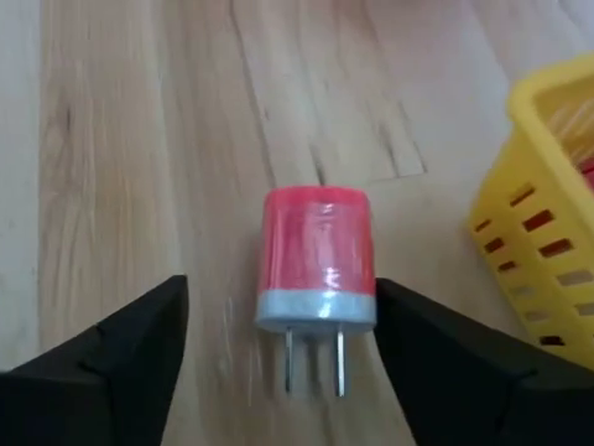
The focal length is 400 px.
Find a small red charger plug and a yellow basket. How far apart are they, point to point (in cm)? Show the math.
Small red charger plug: at (317, 266), depth ≈ 9.6 cm
Yellow basket: at (577, 211), depth ≈ 7.9 cm
Offset across the image ≈ 5.0 cm
Depth offset = 9.6 − 7.9 = 1.7 cm
Distance = √(offset across the image² + depth offset²) = √(5.0² + 1.7²) = 5.3 cm
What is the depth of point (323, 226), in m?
0.10
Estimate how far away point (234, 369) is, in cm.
11.5
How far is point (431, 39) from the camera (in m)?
0.16
